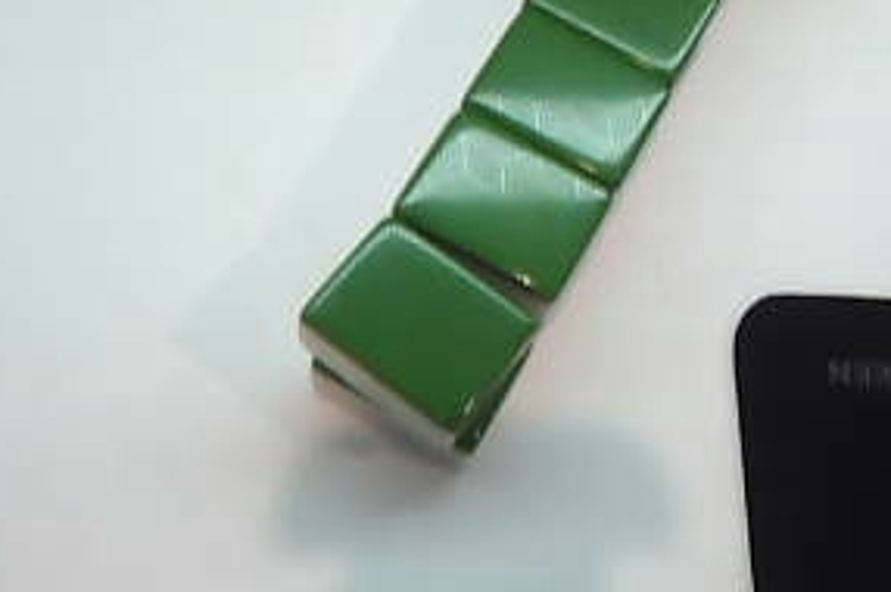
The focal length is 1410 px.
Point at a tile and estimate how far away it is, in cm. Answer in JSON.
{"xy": [496, 200], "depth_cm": 32.9}
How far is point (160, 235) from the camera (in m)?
0.36
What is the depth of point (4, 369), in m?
0.34
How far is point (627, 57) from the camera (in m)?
0.35
